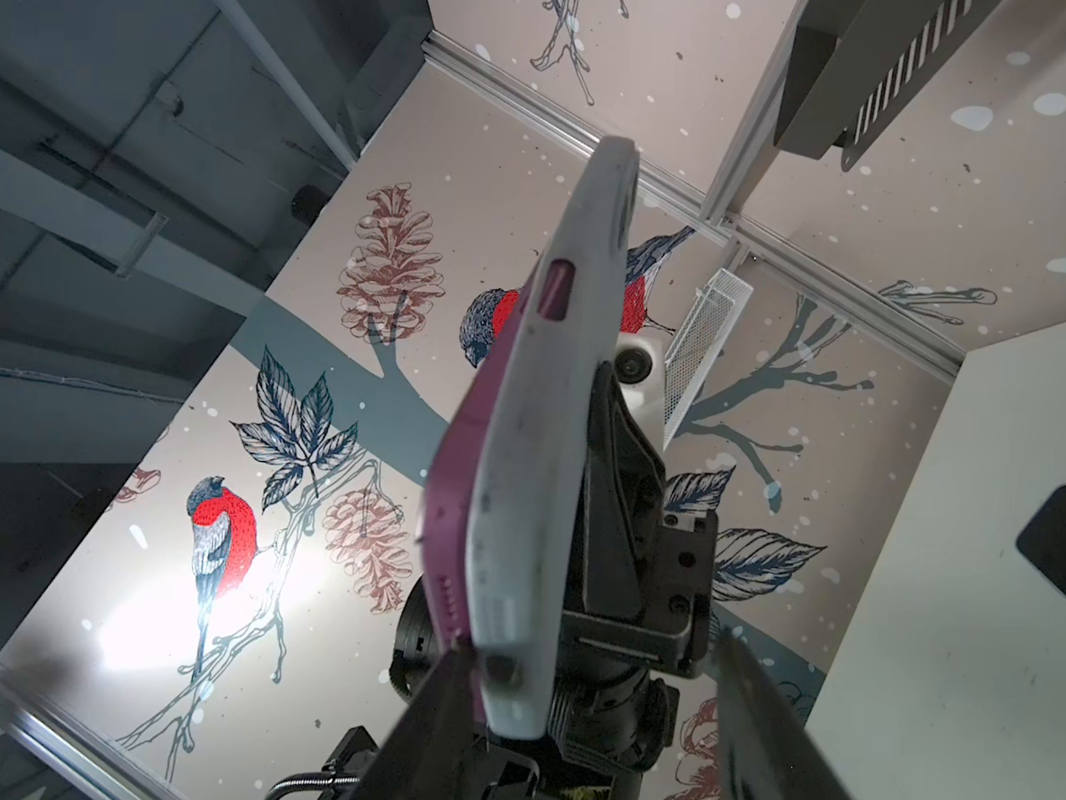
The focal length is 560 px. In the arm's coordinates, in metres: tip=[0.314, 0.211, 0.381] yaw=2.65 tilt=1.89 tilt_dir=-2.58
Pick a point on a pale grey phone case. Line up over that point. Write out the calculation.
Pale grey phone case: pixel (543, 503)
Going straight down, the gripper lands at: (597, 668)
Error right in the picture ~ 0.017 m (as if seen from straight overhead; perspective puts the point's pixel left of the landing spot)
Error up in the picture ~ -0.018 m (as if seen from straight overhead; perspective puts the point's pixel above the landing spot)
Picture right, in the arm's axes = (cos(yaw), sin(yaw)) = (cos(2.65), sin(2.65)) = (-0.882, 0.472)
Picture up, in the arm's axes = (-sin(yaw), cos(yaw)) = (-0.472, -0.882)
Move = error right * picture right + error up * picture up = 0.017 * (-0.882, 0.472) + (-0.018) * (-0.472, -0.882) = (-0.006, 0.024) m
New position = tip + move = (0.314, 0.211) + (-0.006, 0.024) = (0.308, 0.235) m
Length of the move = sqrt((-0.006)**2 + 0.024**2) = 0.025 m
Lined up before the move (within 0.02 m)? 0.025 >= 0.02, so no
